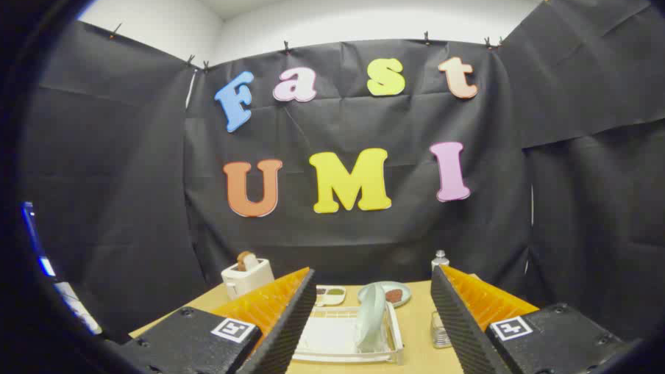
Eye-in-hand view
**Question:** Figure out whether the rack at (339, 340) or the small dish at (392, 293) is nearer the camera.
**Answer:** Looks like the rack.

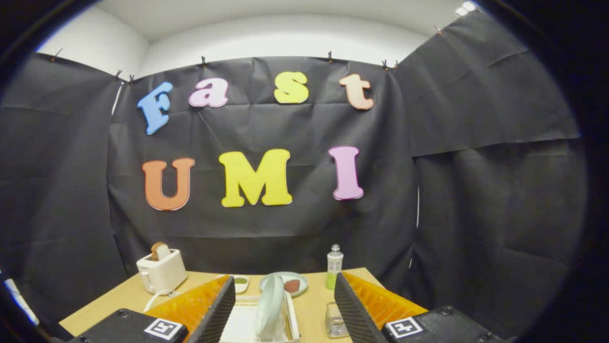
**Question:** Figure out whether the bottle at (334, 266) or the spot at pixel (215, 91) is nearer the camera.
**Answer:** Looks like the bottle at (334, 266).

